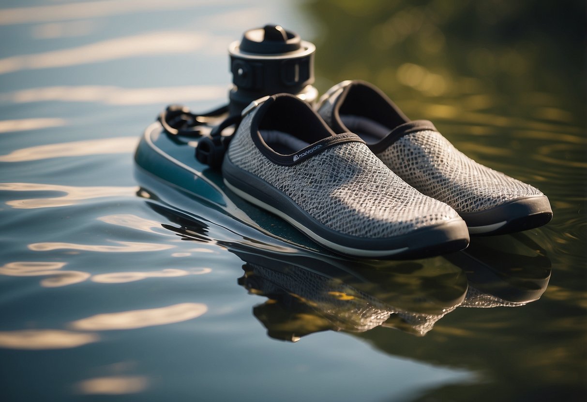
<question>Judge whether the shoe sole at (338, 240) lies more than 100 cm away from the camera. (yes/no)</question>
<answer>No.</answer>
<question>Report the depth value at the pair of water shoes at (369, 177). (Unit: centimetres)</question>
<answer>86</answer>
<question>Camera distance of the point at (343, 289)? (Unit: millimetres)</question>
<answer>812</answer>
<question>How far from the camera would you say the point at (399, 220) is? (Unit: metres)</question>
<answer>0.80</answer>
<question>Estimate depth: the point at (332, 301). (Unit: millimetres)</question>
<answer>797</answer>
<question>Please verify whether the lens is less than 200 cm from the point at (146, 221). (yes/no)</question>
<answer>Yes.</answer>
